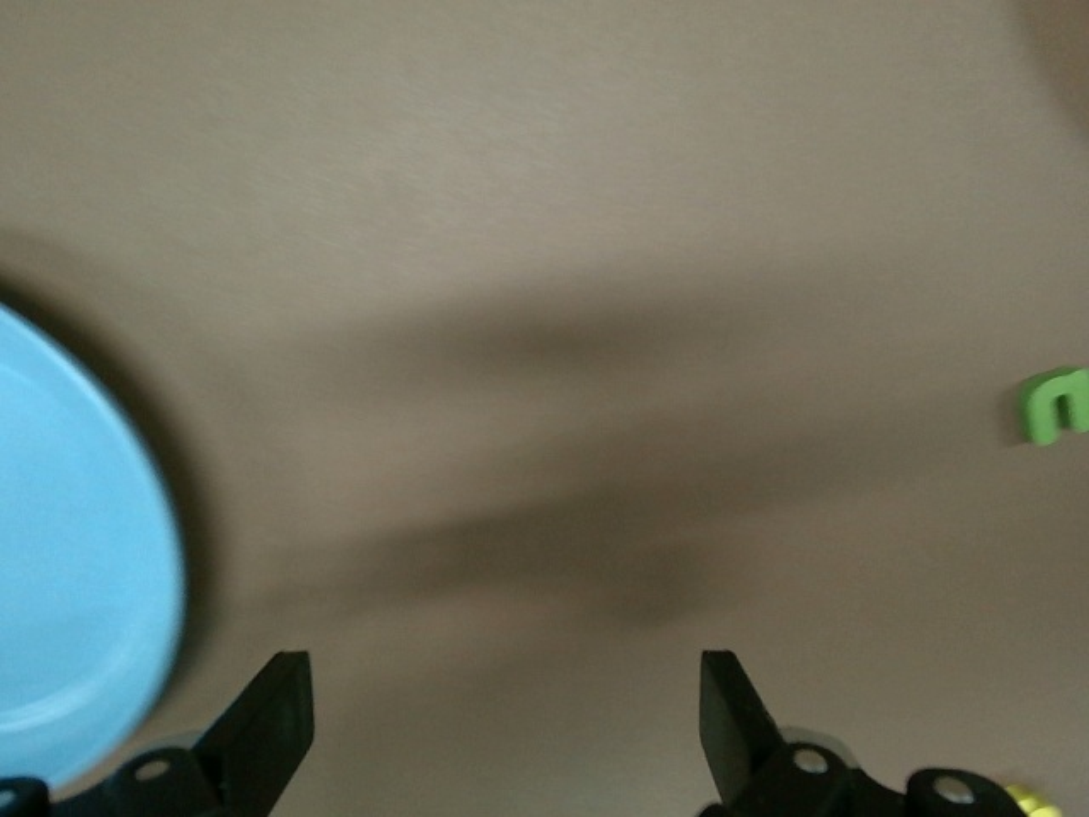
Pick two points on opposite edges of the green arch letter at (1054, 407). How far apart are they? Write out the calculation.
Physical size: about 2.5 cm
Endpoints: (1054, 370), (1054, 439)
Apparent size = 439 - 370 = 69 px
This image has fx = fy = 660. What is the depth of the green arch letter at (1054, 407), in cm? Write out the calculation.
Depth = focal length * physical size / apparent size = 660 * 2.5 / 69 = 23.9 cm
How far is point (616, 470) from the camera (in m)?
0.24
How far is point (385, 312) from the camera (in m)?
0.22
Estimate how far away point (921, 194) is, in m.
0.22
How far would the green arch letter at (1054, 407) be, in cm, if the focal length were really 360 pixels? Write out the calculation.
Depth = focal length * physical size / apparent size = 360 * 2.5 / 69 = 13.0 cm
